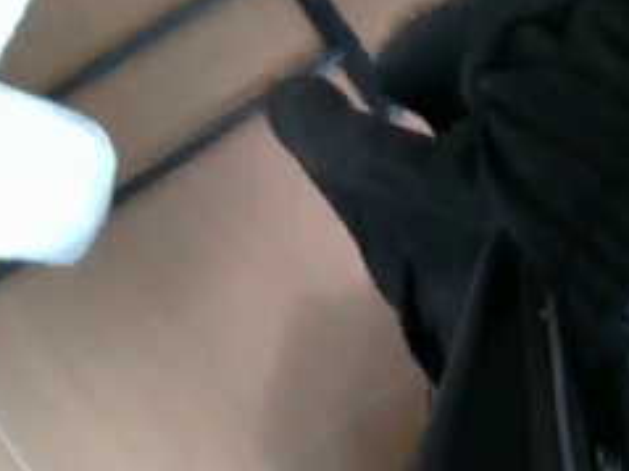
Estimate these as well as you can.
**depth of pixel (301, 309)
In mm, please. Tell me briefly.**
The z-distance from the camera to pixel (301, 309) is 1262 mm.

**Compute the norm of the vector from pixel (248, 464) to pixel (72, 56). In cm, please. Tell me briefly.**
Pixel (72, 56) lies at a distance from pixel (248, 464) of about 61.4 cm.

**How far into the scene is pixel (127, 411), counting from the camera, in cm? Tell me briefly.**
Seen from the camera, pixel (127, 411) lies at a depth of 126.9 cm.

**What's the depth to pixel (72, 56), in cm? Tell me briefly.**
In this image, the depth of pixel (72, 56) is roughly 129.7 cm.

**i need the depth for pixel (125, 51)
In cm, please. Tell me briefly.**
Pixel (125, 51) appears at a camera distance of 127.8 cm.

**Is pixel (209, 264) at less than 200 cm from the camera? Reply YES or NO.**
YES

